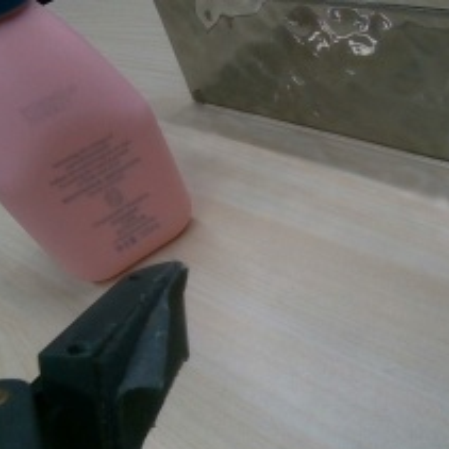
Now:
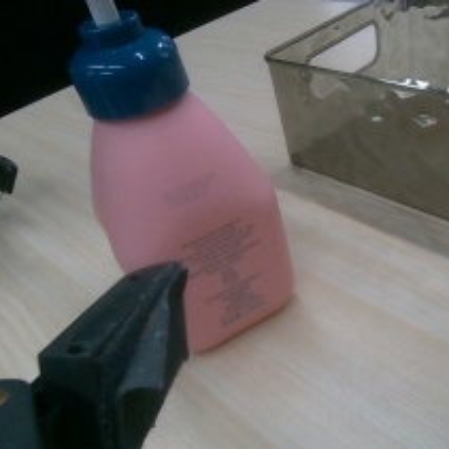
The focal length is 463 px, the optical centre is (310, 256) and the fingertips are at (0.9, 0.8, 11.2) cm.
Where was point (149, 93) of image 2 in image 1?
out of view
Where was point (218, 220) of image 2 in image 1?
[88, 136]
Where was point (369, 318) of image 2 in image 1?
[267, 231]
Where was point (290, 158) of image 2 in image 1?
[192, 96]
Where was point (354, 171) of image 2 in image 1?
[252, 99]
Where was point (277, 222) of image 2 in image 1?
[158, 139]
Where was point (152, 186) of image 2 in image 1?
[5, 101]
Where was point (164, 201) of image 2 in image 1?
[22, 116]
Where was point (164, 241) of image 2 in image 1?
[31, 161]
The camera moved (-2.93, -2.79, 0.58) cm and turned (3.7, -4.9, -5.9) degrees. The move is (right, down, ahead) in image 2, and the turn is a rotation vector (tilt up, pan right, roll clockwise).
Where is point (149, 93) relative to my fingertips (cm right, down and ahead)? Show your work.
In image 1: out of view, so can't triangulate
Depth ≈ 15.6 cm
Right of the camera = (x - centre x) · depth / focal length = (149 - 310) · 15.6 / 463 = -5.4 cm
Down from the camera = (y - centre y) · depth / focal length = (93 - 256) · 15.6 / 463 = -5.5 cm
From the fingertips = (right, down, depth) - fingertips = (-5.4, -5.5, 15.6) - (0.9, 0.8, 11.2) = (-6.3, -6.3, 4.4) cm
Between the fingers? no
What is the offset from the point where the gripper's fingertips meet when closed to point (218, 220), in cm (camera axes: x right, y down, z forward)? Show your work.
In image 1: (88, 136)
Lens distortion: small
With the camera's turn undone = (88, 136) rotated by (-3.7, 4.9, 5.9) degrees = (149, 152)
Shift in x = 149 - 218 = -69 px
Pixels from centre = 149 - 310 = -161 px
Depth = (focal length · move right - pixels from centre · move ahead) / shift = (463 · (-2.93) - (-161) · 0.58) / (-69) = (-1356.59 - (-93.38)) / (-69) = -1263.21 / (-69) = 18.3 cm
Right of the camera = (x - centre x) · depth / focal length = (218 - 310) · 18.3 / 463 = -3.6 cm
Down from the camera = (y - centre y) · depth / focal length = (220 - 256) · 18.3 / 463 = -1.4 cm
From the fingertips = (right, down, depth) - fingertips = (-3.6, -1.4, 18.3) - (0.9, 0.8, 11.2) = (-4.5, -2.2, 7.1) cm
Between the fingers? no
